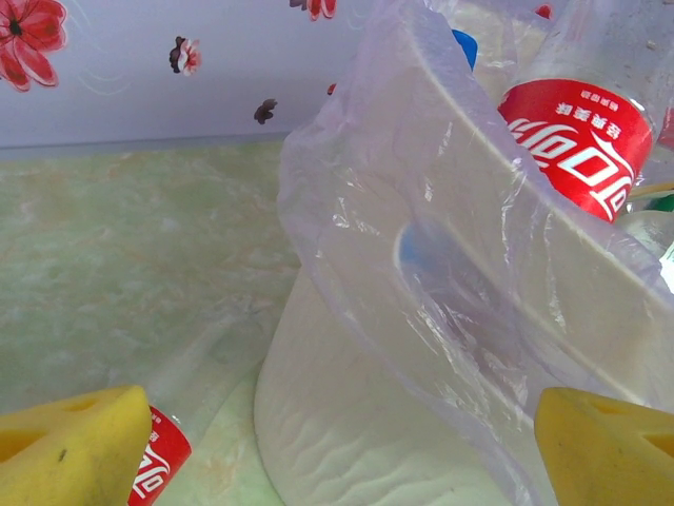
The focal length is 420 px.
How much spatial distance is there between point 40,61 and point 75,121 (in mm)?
71

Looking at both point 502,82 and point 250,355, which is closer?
point 502,82

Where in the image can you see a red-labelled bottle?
(575, 137)

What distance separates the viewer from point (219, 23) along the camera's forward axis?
46.2cm

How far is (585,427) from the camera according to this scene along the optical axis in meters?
0.079

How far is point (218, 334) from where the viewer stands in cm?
36.9

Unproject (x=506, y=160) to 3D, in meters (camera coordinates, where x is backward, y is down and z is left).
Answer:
(-0.102, -0.023, -0.042)

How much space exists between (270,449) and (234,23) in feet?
1.464

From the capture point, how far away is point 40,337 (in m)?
0.311

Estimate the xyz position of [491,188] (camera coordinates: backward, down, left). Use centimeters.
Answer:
(-10.6, -1.7, -4.0)

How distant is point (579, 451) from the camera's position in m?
0.081

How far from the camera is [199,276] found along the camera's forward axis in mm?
401

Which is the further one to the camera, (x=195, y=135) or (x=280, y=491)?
(x=195, y=135)

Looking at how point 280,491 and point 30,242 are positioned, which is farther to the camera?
point 30,242

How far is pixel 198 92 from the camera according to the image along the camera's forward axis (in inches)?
20.11

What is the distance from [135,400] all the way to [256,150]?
51.3cm

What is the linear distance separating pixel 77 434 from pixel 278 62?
558 mm

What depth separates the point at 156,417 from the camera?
0.824 ft
